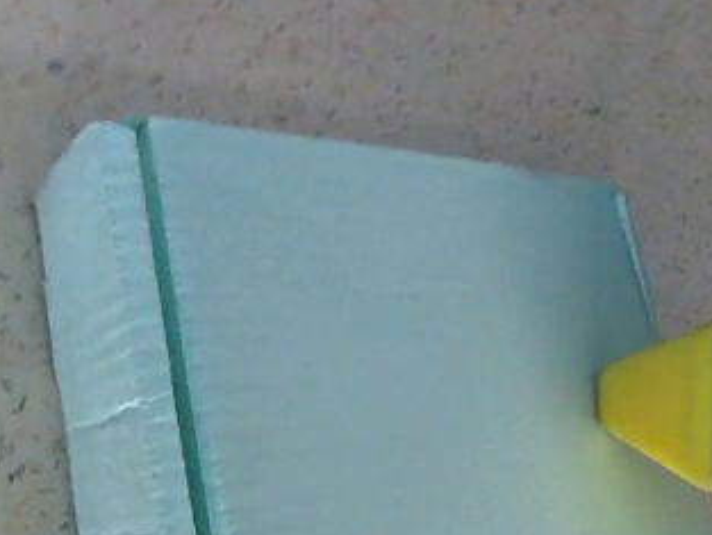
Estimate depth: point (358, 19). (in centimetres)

roughly 26.6 centimetres

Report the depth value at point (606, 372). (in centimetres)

roughly 20.8 centimetres

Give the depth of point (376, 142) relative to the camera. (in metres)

roughly 0.256 metres

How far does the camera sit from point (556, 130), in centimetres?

roughly 31.3 centimetres

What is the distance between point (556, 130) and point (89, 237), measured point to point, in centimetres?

roughly 19.7 centimetres

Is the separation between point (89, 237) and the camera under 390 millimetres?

yep

